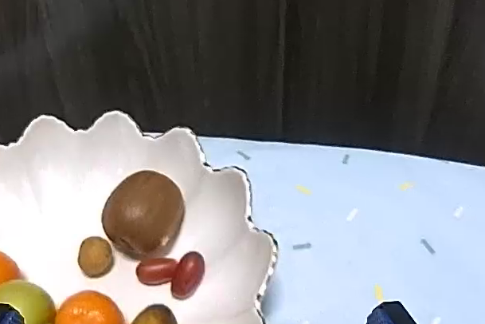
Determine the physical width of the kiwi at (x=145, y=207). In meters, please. 0.061 meters.
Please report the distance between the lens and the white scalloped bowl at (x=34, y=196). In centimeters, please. 39.0 centimeters.
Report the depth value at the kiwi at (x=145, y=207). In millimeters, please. 338 millimeters.
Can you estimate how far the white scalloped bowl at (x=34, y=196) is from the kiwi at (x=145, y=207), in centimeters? 11.1 centimeters.
